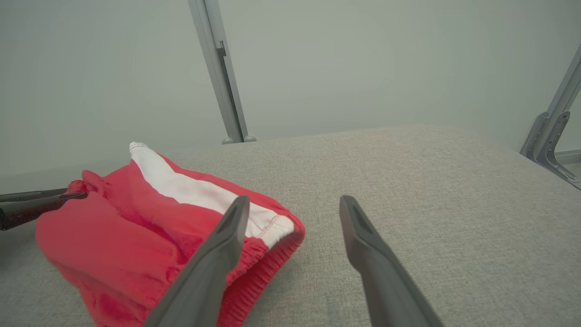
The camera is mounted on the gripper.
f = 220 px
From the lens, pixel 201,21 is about 54.2 centimetres away.
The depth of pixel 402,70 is 60.9 centimetres.
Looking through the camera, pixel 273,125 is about 70.2 centimetres away.
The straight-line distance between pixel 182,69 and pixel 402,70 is 60.2 centimetres.
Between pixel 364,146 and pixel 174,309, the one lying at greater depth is pixel 364,146.
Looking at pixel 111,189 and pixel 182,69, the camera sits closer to pixel 111,189.
